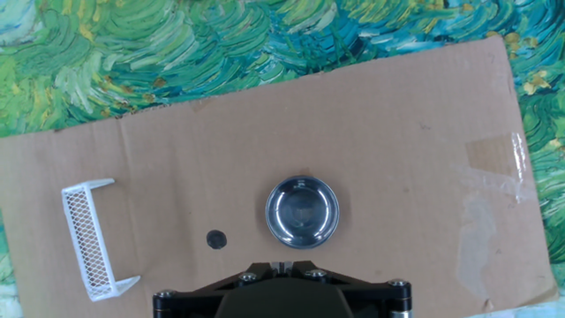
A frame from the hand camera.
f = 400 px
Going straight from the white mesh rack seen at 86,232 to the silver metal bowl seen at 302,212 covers 22 cm.
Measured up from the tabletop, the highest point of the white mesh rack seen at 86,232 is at 7 cm.
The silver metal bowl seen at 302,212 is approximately 8 cm in width.
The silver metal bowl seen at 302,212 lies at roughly 43 cm from the camera.
